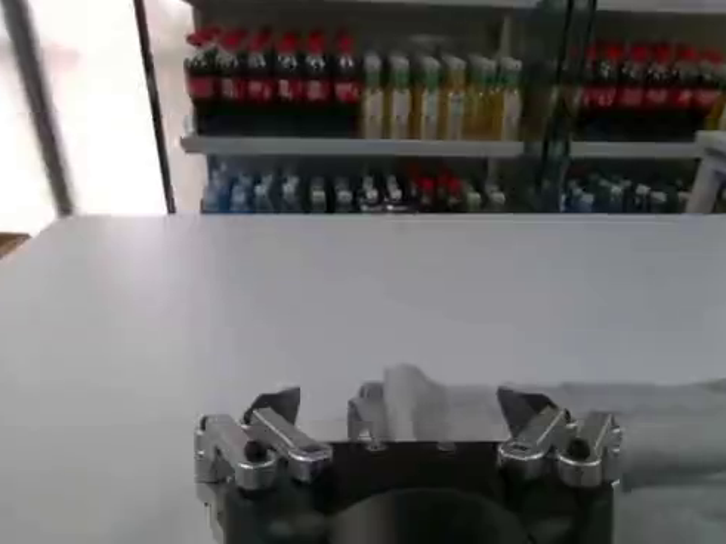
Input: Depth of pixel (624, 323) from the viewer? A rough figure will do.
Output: 37 cm.
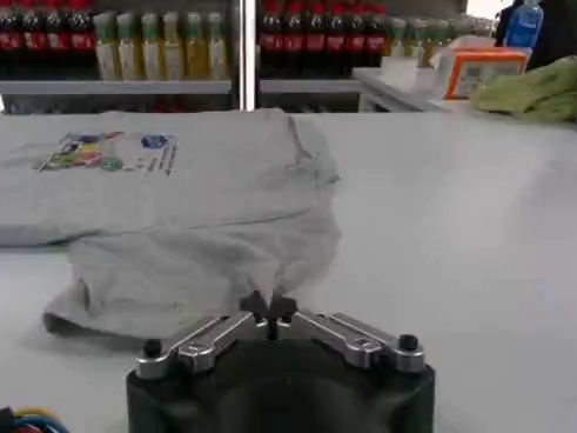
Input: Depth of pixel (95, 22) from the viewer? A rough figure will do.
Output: 118 cm.
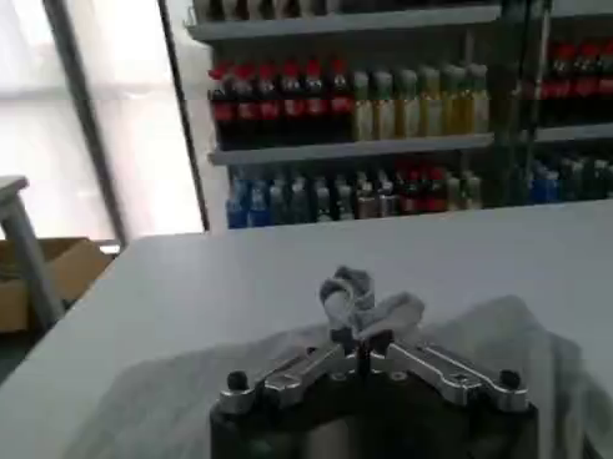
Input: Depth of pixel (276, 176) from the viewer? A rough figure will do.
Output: 148 cm.
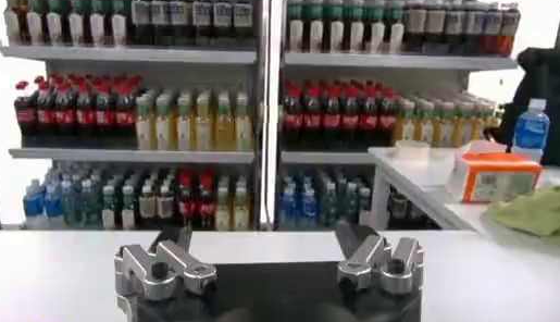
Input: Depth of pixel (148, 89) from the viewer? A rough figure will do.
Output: 151 cm.
